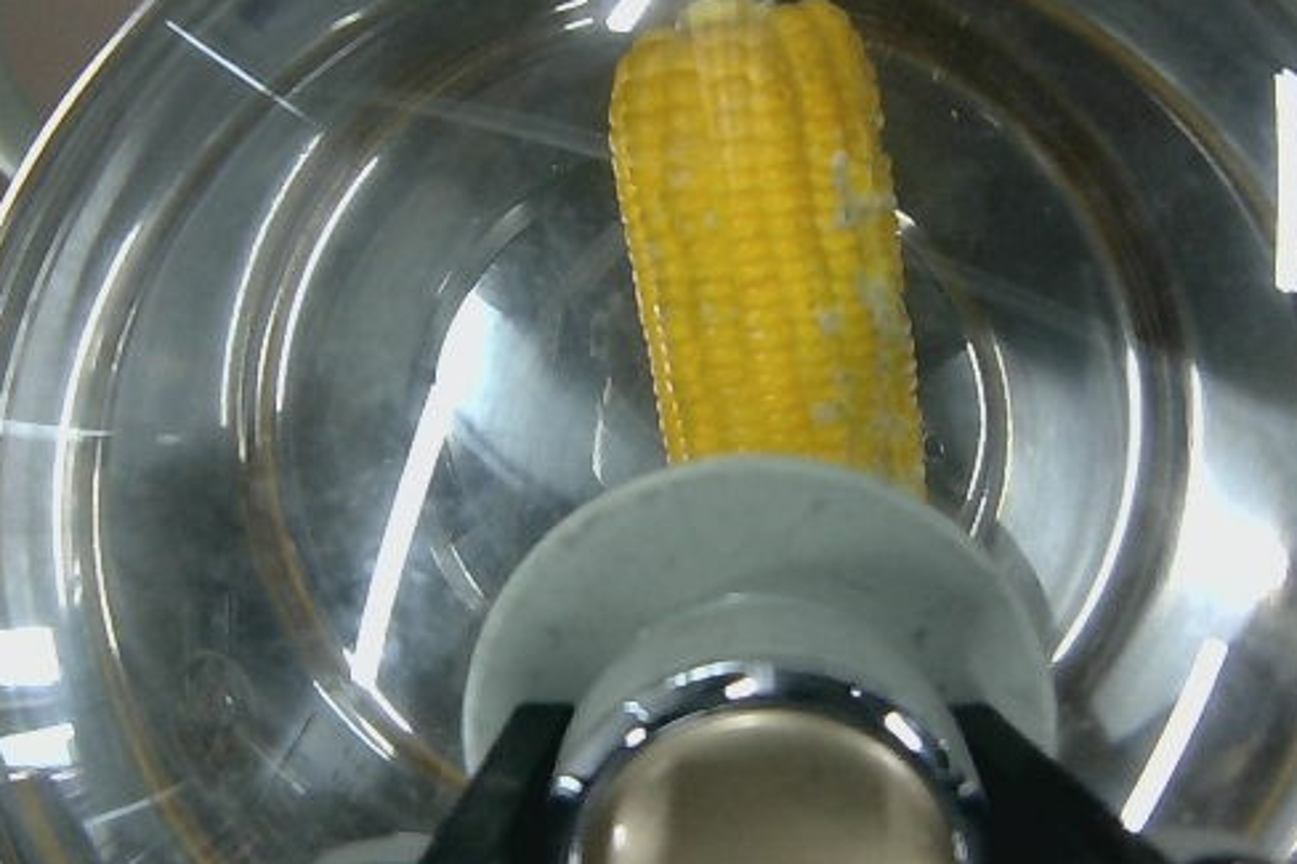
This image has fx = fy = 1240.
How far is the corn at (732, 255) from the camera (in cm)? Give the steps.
Physical size ≈ 4.9 cm
Endpoints: (632, 268), (899, 235)
Size in the image = √((899 − 632)² + (268 − 235)²) = 269 px
Distance = focal length × physical size ÷ size in the image = 1240 × 4.9 ÷ 269 = 22.6 cm
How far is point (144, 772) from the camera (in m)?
0.202
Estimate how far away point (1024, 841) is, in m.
0.121
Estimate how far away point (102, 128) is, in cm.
16.9
